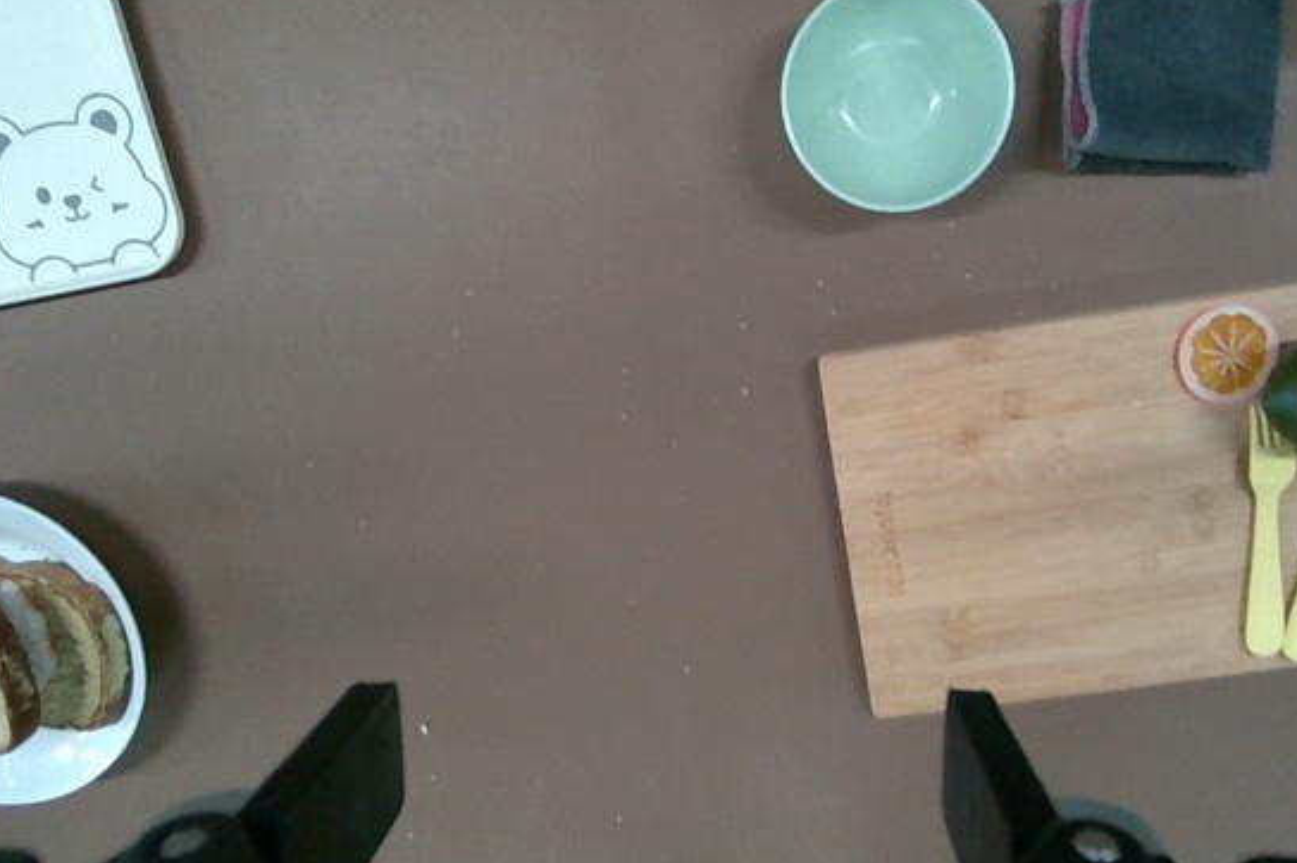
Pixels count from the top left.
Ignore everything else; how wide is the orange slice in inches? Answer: 2.2 in
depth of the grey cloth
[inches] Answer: 19.4 in
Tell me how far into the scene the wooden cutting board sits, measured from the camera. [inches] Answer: 21.7 in
